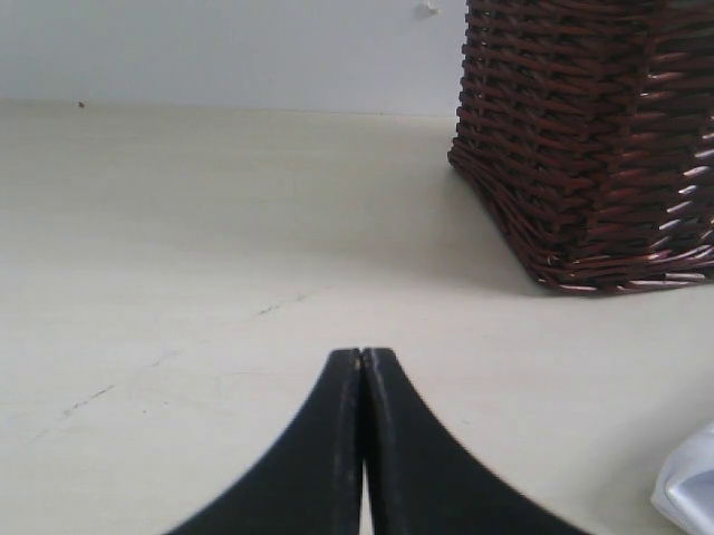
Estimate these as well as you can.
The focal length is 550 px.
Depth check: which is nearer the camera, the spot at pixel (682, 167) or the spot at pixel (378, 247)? the spot at pixel (682, 167)
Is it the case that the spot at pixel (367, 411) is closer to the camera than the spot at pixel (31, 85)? yep
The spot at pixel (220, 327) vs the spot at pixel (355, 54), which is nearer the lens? the spot at pixel (220, 327)
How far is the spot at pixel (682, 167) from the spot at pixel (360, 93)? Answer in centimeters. 38.9 cm
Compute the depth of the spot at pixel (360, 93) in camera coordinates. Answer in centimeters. 66.0 cm
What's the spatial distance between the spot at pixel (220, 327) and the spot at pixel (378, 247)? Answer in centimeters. 14.5 cm
